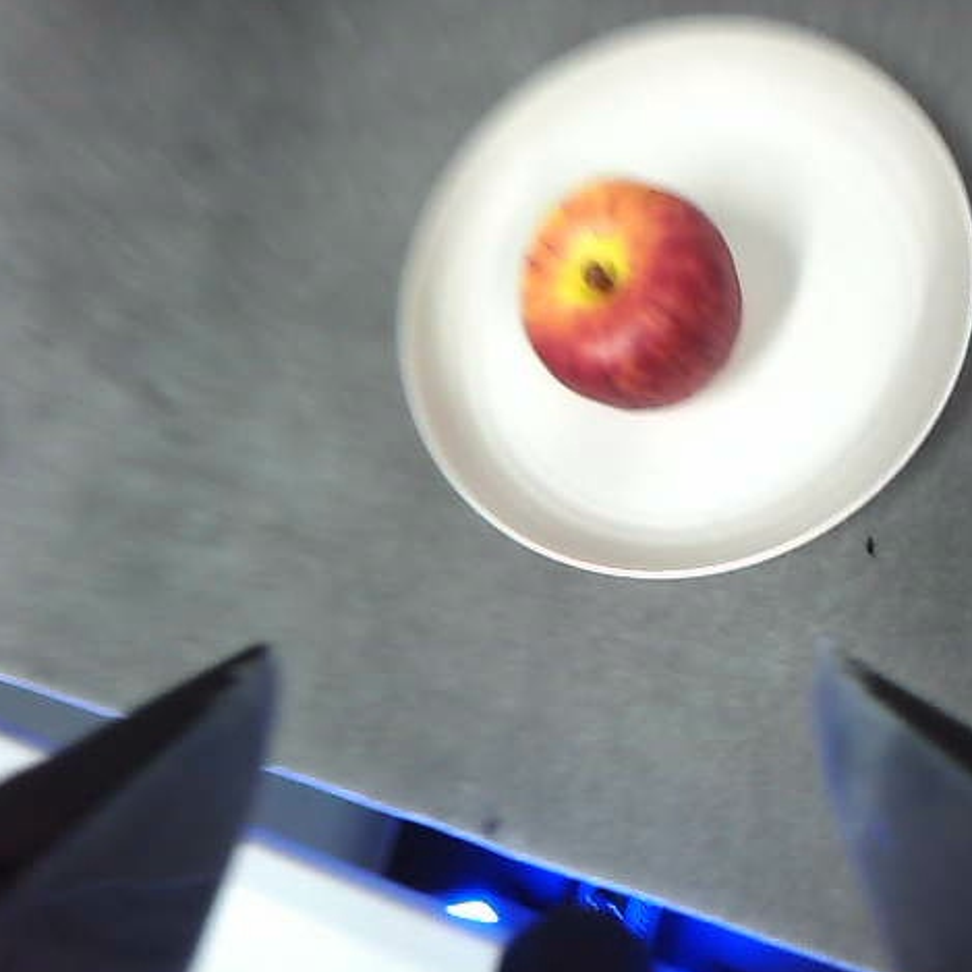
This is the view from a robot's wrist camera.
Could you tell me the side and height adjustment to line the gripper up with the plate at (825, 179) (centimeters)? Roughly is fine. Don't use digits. nine centimetres to the right, five centimetres up
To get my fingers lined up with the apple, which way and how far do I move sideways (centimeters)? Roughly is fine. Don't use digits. two centimetres to the right
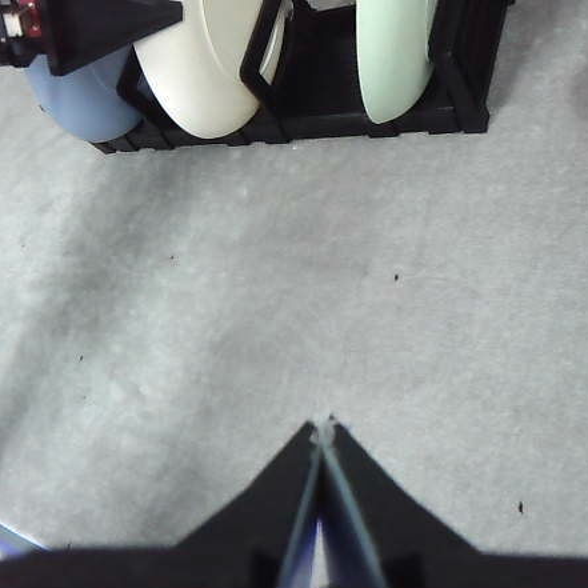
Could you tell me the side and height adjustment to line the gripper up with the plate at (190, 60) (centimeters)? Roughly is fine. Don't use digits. nine centimetres to the left, nine centimetres up
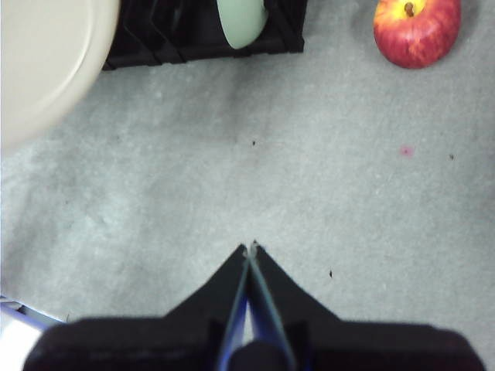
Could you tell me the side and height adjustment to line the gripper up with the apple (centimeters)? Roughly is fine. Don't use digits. thirteen centimetres to the right, nine centimetres up
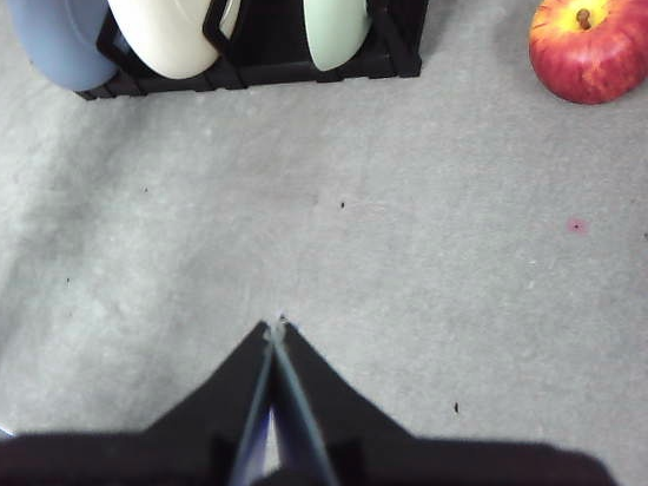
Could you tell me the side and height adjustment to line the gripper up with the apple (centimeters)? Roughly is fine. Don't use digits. eighteen centimetres to the right, seven centimetres up
